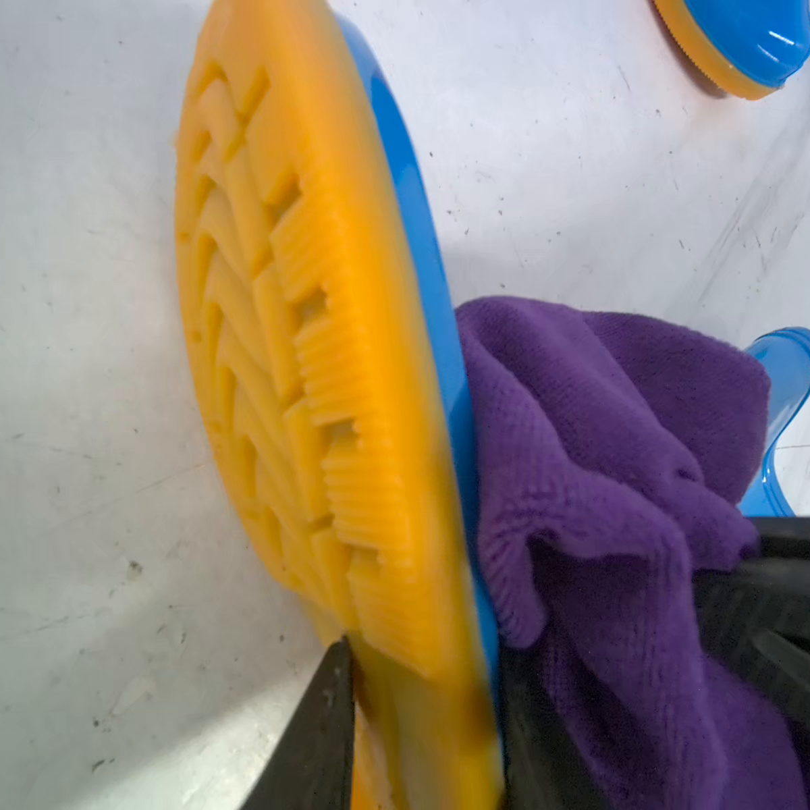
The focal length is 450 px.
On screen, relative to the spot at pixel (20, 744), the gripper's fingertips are higher.
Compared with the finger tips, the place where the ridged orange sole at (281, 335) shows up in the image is higher.
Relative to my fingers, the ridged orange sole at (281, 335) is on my left.
